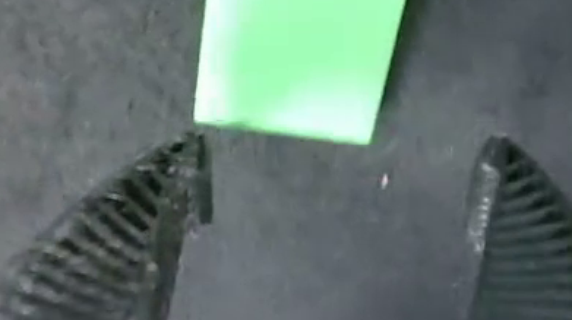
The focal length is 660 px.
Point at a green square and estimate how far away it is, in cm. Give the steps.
Position in the image: (300, 27)
Opposite edges: (204, 28), (391, 54)
Apparent size = √((391 − 204)² + (54 − 28)²) = 189 px
Real size ≈ 3.4 cm
Distance = focal length × real size ÷ apparent size = 660 × 3.4 ÷ 189 = 11.9 cm
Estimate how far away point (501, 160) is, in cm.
11.6
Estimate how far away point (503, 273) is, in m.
0.092
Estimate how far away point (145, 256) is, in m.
0.096
